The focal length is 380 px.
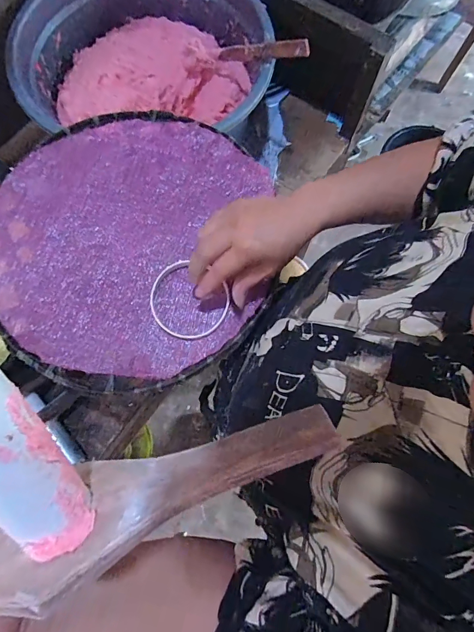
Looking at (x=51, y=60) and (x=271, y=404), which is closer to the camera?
(x=271, y=404)

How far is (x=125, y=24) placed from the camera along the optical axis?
701 mm

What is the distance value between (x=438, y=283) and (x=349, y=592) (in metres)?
0.19

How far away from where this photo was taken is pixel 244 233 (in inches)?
13.57

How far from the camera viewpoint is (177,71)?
0.64 m

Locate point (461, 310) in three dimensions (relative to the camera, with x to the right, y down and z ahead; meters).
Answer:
(0.137, -0.004, 0.229)

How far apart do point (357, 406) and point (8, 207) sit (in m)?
0.46

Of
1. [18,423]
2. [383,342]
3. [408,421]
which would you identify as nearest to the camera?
[18,423]

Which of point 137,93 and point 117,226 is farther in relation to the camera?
point 137,93

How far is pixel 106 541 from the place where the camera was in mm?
163

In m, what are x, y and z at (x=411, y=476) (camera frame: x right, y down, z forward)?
(0.092, 0.085, 0.202)

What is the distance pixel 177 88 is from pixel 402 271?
57.5cm

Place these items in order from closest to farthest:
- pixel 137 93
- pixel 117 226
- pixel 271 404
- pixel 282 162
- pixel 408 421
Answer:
1. pixel 408 421
2. pixel 271 404
3. pixel 117 226
4. pixel 137 93
5. pixel 282 162

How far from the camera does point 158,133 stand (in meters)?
0.48

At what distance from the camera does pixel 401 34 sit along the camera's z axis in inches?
41.55

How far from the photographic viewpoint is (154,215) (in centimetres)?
46.0

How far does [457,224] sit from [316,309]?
121 mm

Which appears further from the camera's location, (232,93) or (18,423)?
(232,93)

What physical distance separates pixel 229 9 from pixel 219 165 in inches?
15.55

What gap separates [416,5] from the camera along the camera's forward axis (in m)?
1.01

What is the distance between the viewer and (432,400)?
0.21 meters

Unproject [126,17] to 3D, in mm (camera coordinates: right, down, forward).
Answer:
(-210, -570, 693)

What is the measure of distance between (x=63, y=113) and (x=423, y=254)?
65.7 centimetres
